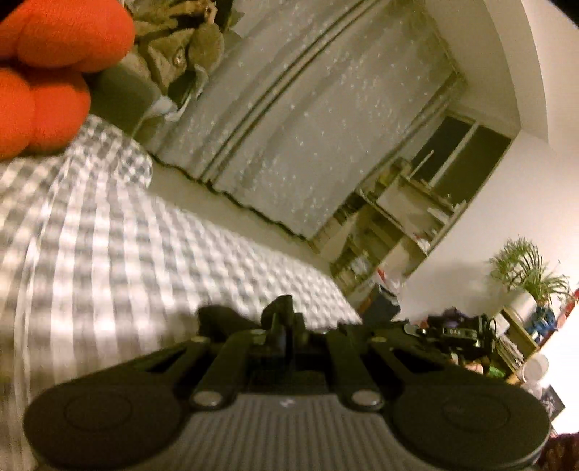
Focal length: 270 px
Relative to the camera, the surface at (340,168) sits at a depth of 2109 millimetres.
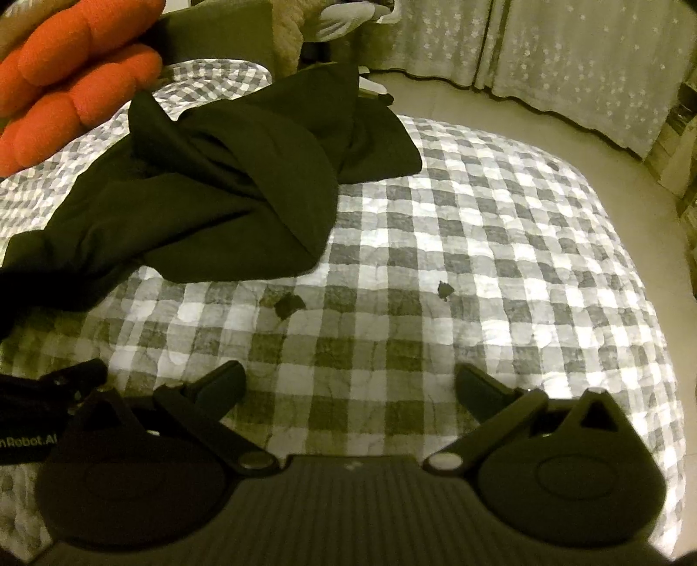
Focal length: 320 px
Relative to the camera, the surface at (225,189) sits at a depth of 167 millimetres.
